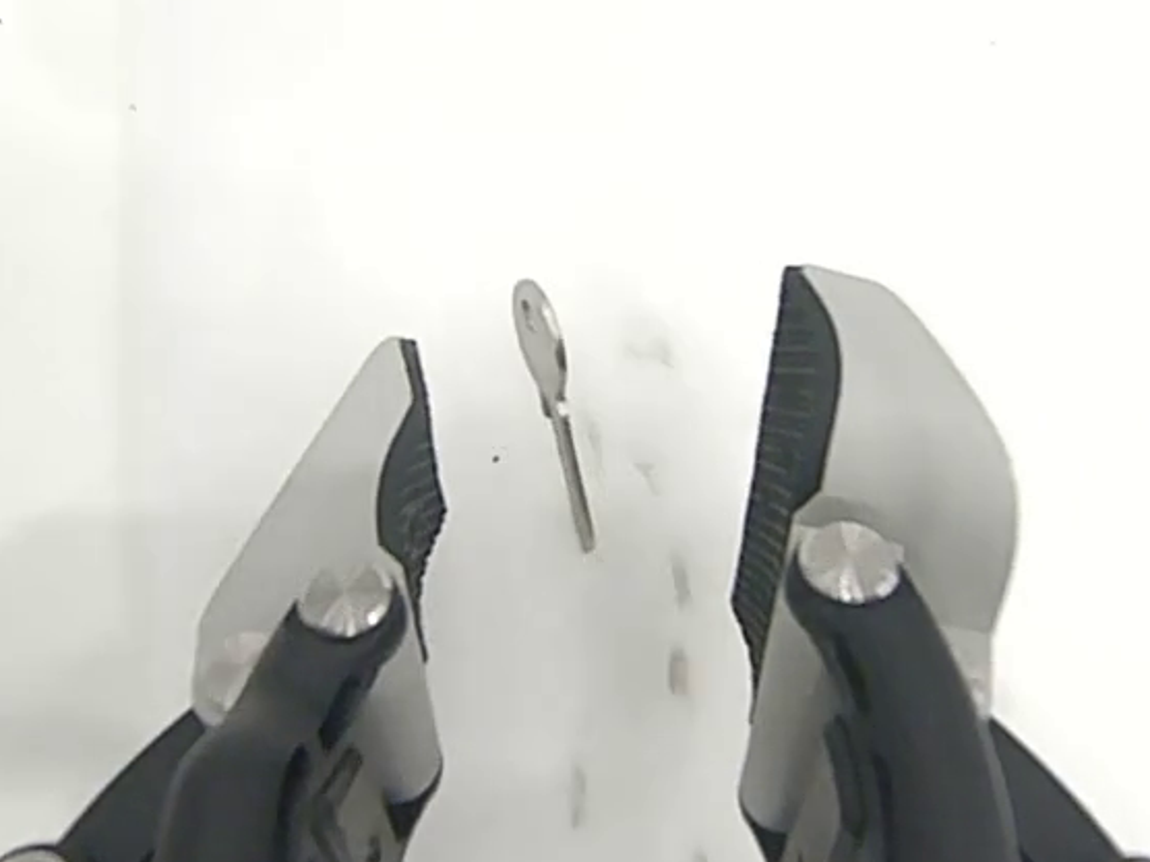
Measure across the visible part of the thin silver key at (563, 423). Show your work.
Physical size ~ 4.1 cm
Endpoints: (523, 279), (595, 538)
Apparent size = sqrt((595 - 523)**2 + (538 - 279)**2) = 269 px
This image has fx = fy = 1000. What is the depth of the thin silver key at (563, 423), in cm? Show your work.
Distance from the camera = focal length * physical size / apparent size = 1000 * 4.1 / 269 = 15.2 cm
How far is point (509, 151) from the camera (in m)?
0.161
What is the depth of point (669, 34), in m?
0.168
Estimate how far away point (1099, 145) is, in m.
0.171
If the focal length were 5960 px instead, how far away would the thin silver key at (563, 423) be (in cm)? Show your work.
Distance from the camera = focal length * physical size / apparent size = 5960 * 4.1 / 269 = 90.8 cm
